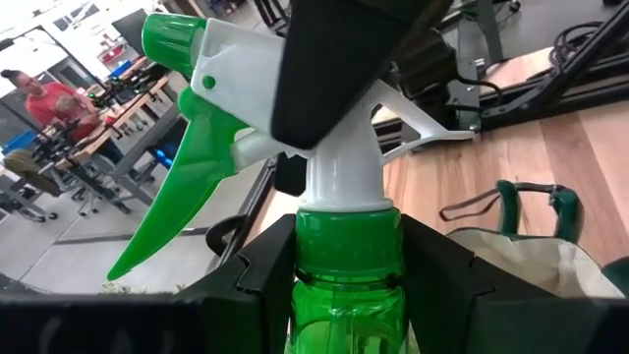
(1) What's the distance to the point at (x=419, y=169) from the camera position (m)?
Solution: approximately 0.518 meters
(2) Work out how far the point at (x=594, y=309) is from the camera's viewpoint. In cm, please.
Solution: approximately 3.6 centimeters
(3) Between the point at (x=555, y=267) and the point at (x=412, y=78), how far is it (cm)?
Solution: approximately 32.4 centimeters
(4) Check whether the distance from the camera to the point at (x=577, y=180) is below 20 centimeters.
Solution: no
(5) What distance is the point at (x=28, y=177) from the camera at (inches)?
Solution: approximately 115.5 inches
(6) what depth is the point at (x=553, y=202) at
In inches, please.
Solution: approximately 7.4 inches
